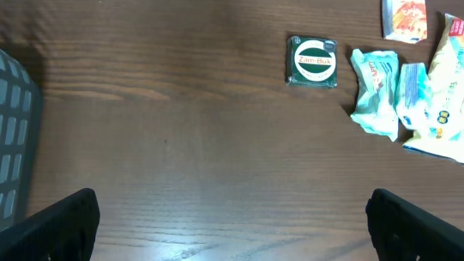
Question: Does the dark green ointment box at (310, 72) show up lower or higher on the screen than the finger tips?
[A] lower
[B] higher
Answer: B

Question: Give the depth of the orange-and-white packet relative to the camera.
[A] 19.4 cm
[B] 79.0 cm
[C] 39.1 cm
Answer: C

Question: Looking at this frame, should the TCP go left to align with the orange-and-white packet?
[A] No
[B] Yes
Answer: A

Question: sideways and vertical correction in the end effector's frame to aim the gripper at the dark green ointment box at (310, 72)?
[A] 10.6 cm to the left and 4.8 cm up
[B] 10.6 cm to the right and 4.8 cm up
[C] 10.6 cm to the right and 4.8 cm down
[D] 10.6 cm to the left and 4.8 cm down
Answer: C

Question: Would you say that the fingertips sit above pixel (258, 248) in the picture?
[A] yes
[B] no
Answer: A

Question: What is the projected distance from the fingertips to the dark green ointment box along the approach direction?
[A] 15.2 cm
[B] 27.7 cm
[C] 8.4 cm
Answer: B

